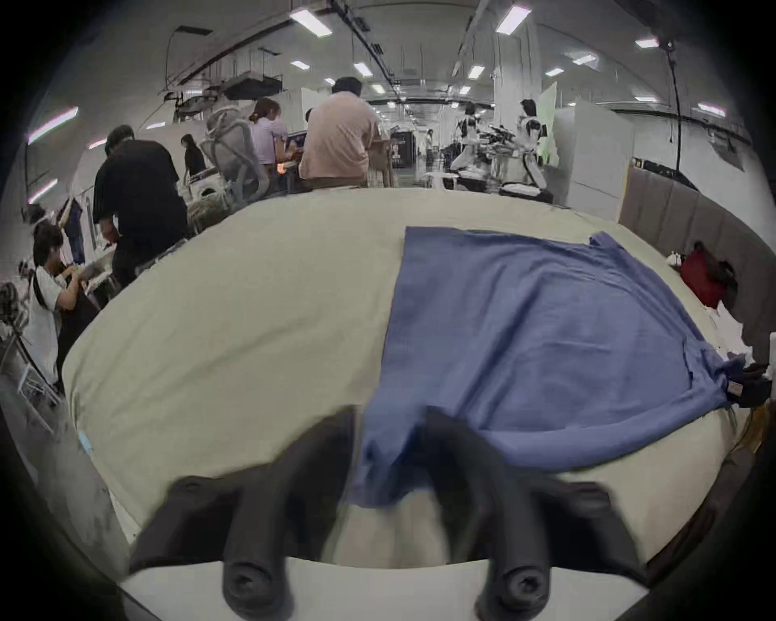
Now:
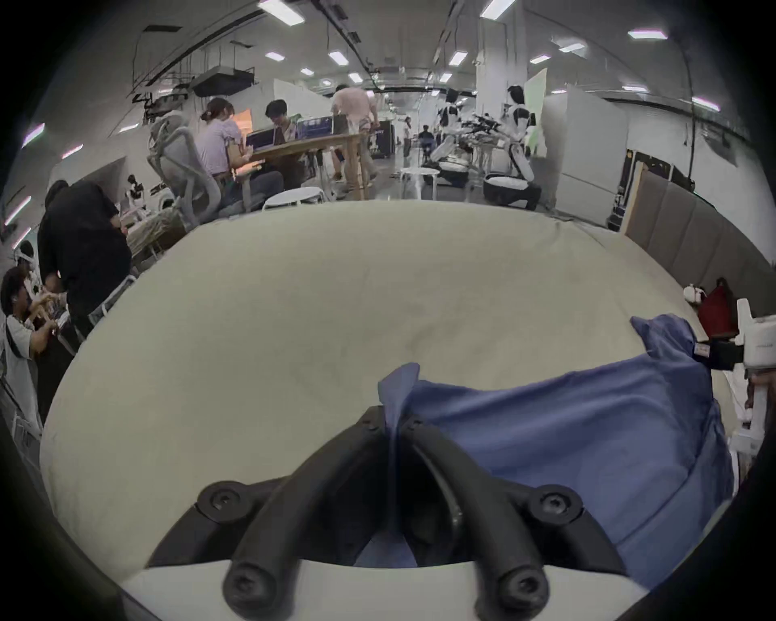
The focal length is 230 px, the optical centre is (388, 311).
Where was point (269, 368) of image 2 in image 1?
[361, 244]
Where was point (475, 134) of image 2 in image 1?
[492, 144]
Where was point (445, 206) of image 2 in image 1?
[463, 193]
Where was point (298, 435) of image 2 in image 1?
[386, 262]
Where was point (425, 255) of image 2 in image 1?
[451, 212]
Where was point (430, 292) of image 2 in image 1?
[456, 223]
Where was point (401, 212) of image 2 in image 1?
[431, 194]
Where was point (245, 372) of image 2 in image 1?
[343, 246]
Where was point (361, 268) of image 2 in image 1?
[410, 214]
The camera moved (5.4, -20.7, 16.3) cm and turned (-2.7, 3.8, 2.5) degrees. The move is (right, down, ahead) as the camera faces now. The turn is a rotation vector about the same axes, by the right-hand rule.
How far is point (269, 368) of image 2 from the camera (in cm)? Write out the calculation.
Same point in image 1: (361, 244)
Lens distortion: too large to triangulate
Depth by eye: about 24.0 cm
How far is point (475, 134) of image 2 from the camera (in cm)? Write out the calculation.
Same point in image 1: (492, 144)
Lens distortion: too large to triangulate
Depth by eye: about 240.4 cm
